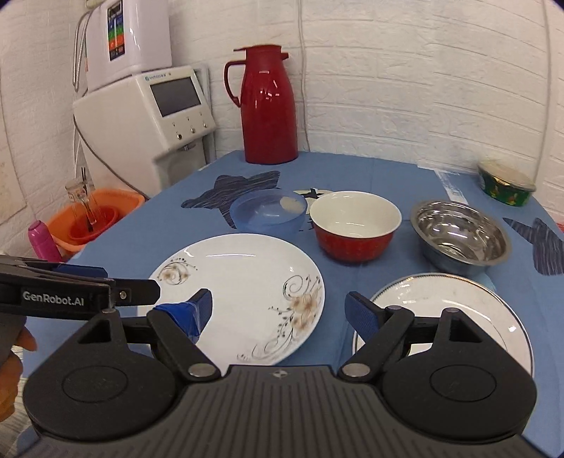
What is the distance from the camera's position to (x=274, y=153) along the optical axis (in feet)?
2.019

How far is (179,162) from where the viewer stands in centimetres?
71.0

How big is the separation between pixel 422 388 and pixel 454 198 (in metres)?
0.512

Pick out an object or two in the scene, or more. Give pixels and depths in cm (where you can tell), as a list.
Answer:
- steel bowl (462, 233): 30.1 cm
- green bowl (508, 183)
- orange basin (127, 200): 70.6 cm
- pink bottle (42, 243)
- clear blue bowl (268, 211)
- white appliance (152, 123): 54.4 cm

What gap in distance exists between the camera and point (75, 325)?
22.5 centimetres

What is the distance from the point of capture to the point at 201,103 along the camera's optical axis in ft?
2.231

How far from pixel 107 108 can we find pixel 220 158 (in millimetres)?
375

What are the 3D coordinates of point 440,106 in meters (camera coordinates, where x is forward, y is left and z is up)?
(0.501, -0.384, 0.298)

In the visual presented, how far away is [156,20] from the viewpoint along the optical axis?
48.3cm

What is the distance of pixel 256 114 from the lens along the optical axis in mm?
580

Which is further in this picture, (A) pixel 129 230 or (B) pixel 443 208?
(A) pixel 129 230

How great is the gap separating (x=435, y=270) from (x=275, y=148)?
459 millimetres

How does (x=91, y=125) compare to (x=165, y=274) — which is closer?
(x=165, y=274)

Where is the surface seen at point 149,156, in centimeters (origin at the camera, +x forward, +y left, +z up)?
(60.4, 34.0, 18.8)

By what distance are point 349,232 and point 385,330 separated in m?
0.273

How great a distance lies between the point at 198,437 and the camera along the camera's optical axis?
34mm

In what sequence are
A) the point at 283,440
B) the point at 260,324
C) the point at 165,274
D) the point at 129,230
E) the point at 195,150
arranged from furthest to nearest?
the point at 195,150 → the point at 129,230 → the point at 165,274 → the point at 260,324 → the point at 283,440

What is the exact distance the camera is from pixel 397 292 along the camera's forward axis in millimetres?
227
